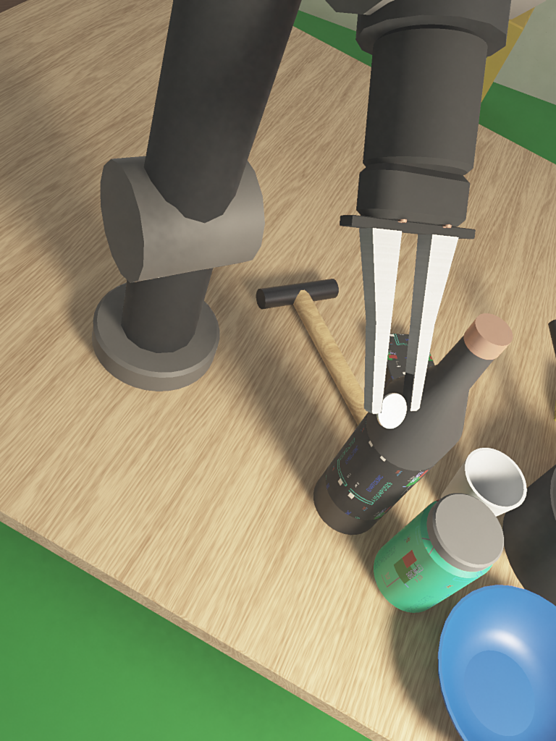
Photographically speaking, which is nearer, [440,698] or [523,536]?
[440,698]

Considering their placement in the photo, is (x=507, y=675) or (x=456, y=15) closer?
(x=456, y=15)

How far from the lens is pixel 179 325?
67.2cm

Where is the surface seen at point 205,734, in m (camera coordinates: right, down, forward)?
(-0.123, 0.617, 1.093)

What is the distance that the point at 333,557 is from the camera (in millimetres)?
658

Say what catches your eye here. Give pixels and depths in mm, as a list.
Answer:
- bottle (412, 444): 533 mm
- coin (392, 410): 398 mm

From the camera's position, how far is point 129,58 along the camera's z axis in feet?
3.527

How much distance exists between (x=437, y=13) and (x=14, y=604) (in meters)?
1.133

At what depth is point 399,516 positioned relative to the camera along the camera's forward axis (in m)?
0.708

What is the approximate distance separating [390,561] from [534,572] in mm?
174

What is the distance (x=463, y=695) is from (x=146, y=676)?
68.8cm

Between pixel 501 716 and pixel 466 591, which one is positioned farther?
pixel 466 591

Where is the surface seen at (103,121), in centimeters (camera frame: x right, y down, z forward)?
(-26.0, -37.0, 96.1)

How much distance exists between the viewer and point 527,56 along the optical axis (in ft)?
9.123

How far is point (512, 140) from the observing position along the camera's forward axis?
2.616m

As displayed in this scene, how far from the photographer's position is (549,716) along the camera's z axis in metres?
0.617

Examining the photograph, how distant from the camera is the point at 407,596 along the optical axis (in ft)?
2.021

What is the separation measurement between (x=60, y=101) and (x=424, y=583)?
83.7 cm
